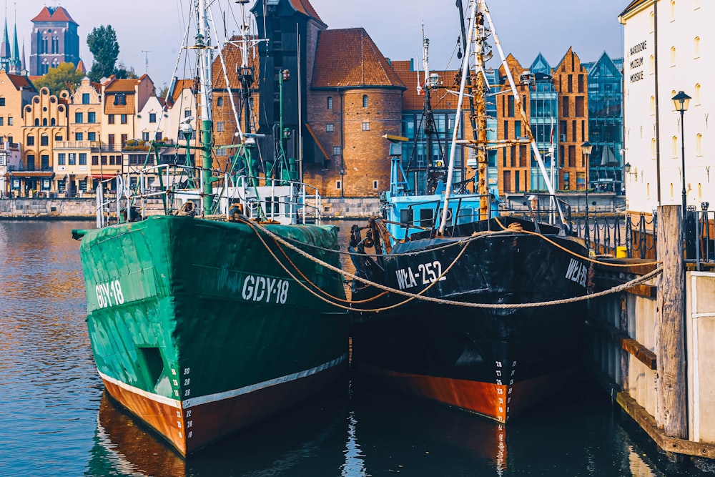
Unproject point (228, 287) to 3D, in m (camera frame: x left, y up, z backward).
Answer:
(2.16, -0.81, -14.59)

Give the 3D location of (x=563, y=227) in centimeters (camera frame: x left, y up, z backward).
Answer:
(-424, 22, -1791)

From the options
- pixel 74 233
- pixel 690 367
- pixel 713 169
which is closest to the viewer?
pixel 690 367

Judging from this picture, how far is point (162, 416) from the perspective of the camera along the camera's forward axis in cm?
1481

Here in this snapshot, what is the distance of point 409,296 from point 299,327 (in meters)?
2.21

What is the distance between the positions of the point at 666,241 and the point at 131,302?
8.82 m

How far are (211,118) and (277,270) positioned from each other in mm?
7099

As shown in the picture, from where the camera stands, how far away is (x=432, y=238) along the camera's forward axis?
17641 millimetres

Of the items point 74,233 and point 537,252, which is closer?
point 537,252

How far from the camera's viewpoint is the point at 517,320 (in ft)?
51.4

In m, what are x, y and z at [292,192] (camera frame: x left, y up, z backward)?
(1.43, 1.03, -19.27)

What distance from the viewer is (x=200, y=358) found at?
46.7 feet

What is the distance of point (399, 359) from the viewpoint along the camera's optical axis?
62.1 feet

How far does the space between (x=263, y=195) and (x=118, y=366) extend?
406 inches

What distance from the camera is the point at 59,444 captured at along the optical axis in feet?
51.9

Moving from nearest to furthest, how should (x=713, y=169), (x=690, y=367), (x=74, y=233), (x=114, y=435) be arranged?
(x=690, y=367)
(x=114, y=435)
(x=74, y=233)
(x=713, y=169)

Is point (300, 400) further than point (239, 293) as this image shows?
Yes

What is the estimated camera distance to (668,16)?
4616cm

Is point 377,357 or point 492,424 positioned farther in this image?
point 377,357

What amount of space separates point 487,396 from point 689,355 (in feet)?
13.9

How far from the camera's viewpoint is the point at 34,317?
3148 centimetres

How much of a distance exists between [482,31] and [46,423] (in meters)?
12.7

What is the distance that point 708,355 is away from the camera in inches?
520
